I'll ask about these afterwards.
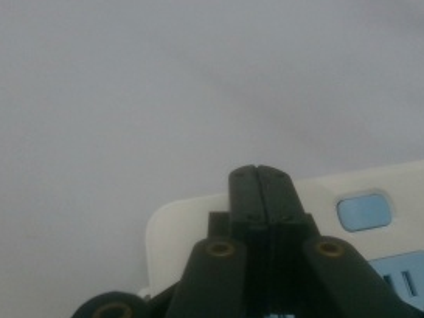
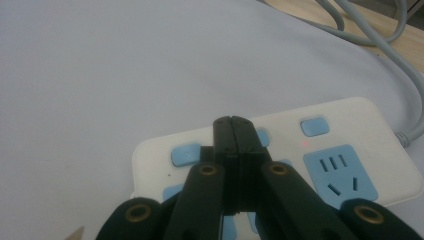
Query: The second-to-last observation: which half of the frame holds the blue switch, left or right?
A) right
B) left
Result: A)
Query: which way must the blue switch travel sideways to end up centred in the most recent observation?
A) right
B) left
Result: B)
